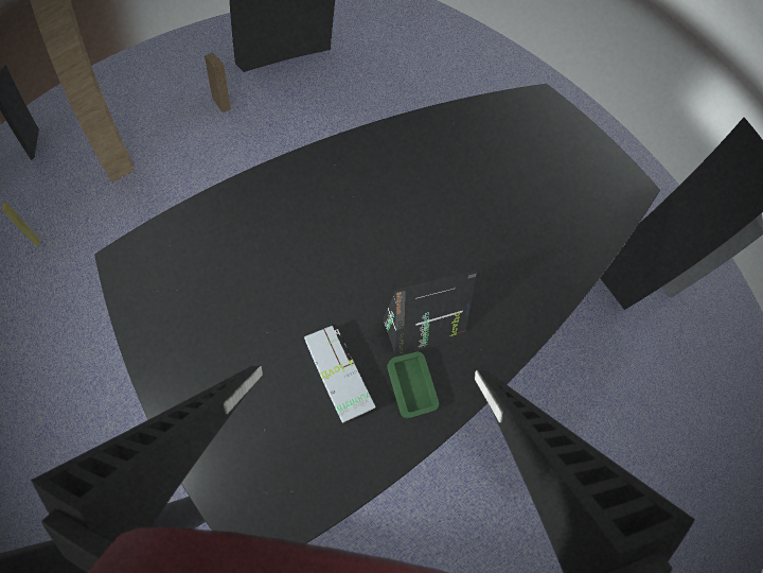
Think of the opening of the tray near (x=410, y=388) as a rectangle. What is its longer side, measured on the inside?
76 millimeters
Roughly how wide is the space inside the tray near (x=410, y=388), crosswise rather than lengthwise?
41 millimeters
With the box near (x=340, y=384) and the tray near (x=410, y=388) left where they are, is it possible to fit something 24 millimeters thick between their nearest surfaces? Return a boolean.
True
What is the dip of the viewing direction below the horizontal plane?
62°
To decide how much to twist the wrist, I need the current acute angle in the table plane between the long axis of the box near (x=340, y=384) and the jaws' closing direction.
62°
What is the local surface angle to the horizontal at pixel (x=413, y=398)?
0°
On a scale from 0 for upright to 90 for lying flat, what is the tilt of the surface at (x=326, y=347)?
90°
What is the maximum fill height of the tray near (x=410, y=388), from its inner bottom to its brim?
10 millimeters
